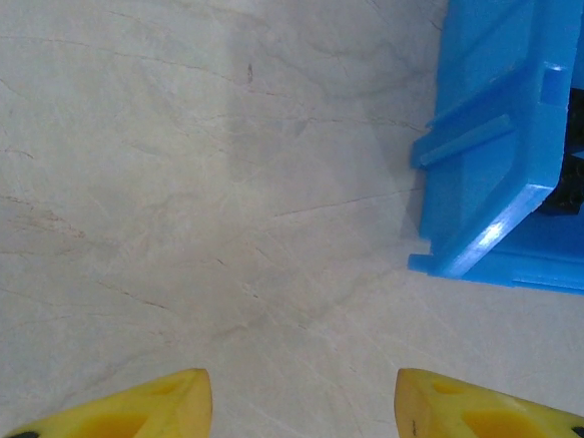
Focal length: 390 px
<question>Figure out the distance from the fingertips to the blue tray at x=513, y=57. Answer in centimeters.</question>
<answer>That's about 14 centimeters.</answer>
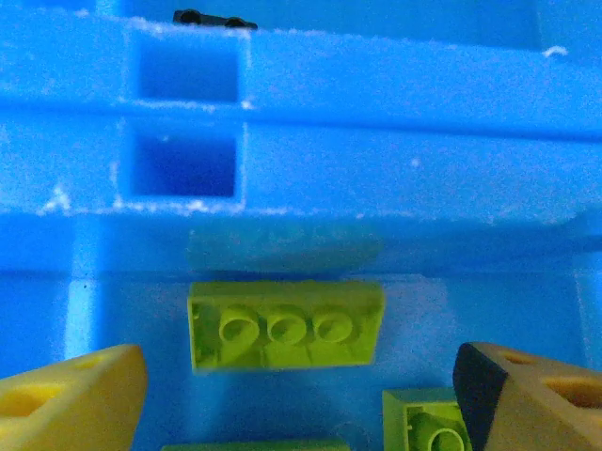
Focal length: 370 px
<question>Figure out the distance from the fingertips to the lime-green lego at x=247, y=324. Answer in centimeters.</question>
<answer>That's about 4 centimeters.</answer>
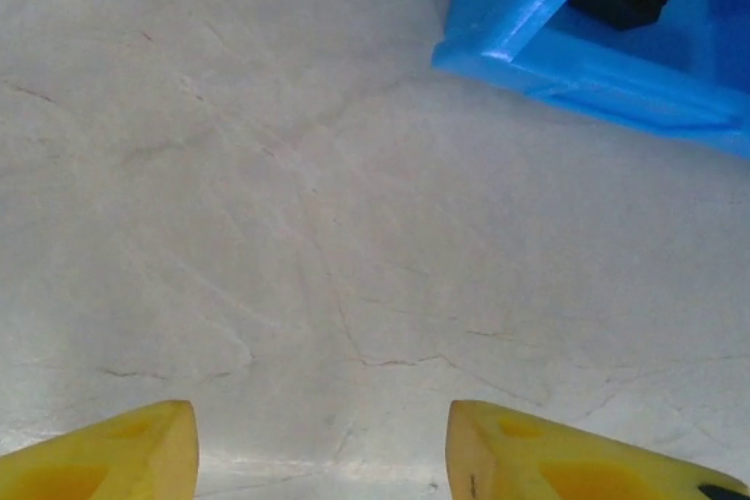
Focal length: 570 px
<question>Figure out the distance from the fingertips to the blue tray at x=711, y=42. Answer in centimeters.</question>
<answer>That's about 27 centimeters.</answer>
